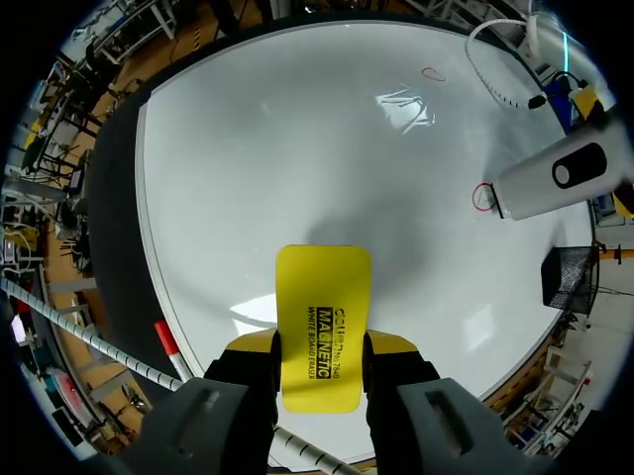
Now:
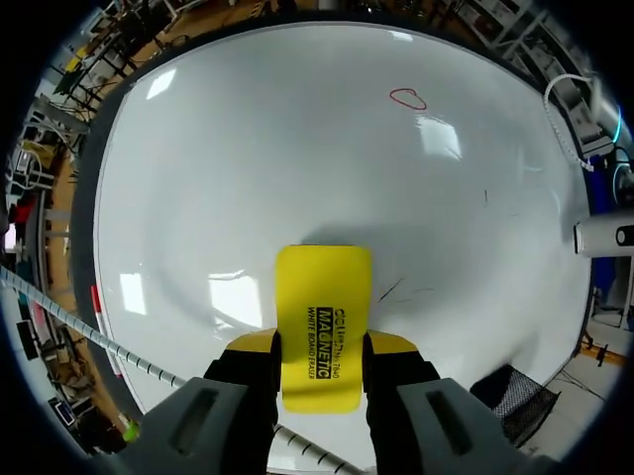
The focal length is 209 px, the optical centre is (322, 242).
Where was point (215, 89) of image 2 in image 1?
[282, 75]
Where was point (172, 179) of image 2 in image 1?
[277, 151]
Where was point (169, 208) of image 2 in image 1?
[286, 176]
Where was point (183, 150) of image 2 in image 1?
[279, 125]
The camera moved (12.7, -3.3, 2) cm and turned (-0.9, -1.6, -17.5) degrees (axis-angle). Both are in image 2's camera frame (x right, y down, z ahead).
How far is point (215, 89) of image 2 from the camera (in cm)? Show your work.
Match in image 1: (282, 75)
Lens distortion: too large to triangulate
Depth ≈ 14.9 cm
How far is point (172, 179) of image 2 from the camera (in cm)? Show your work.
Match in image 1: (277, 151)
Lens distortion: too large to triangulate
Depth ≈ 14.7 cm
